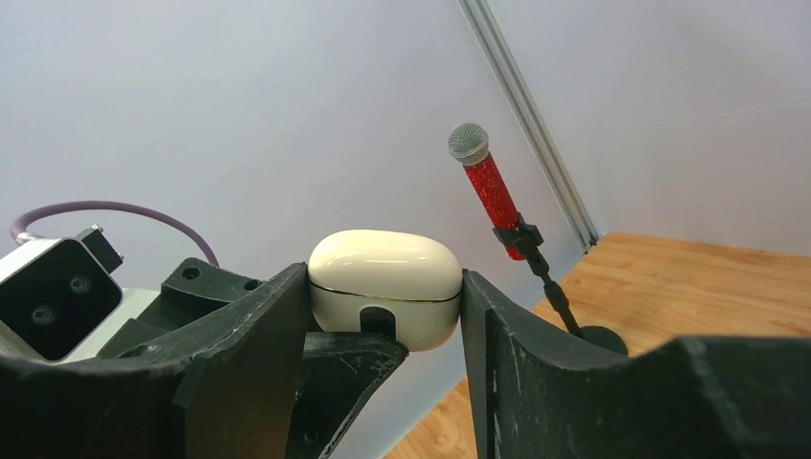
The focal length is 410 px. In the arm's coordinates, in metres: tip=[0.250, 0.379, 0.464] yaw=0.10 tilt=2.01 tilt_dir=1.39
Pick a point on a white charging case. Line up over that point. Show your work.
White charging case: pixel (376, 270)
Spot straight below the gripper: (385, 276)
Error right in the picture ≈ 0.004 m
Error up in the picture ≈ -0.014 m
Picture right, in the arm's axes = (cos(yaw), sin(yaw)) = (cos(0.10), sin(0.10)) = (0.995, 0.100)
Picture up, in the arm's axes = (-sin(yaw), cos(yaw)) = (-0.100, 0.995)
Move = error right * picture right + error up * picture up = 0.004 * (0.995, 0.100) + (-0.014) * (-0.100, 0.995) = (0.005, -0.014) m
Goal = tip + move = (0.250, 0.379) + (0.005, -0.014) = (0.255, 0.365) m
Length of the move = sqrt(0.005^2 + (-0.014)^2) = 0.015 m
Already lined up (within 0.02 m)? 0.015 < 0.02, so yes
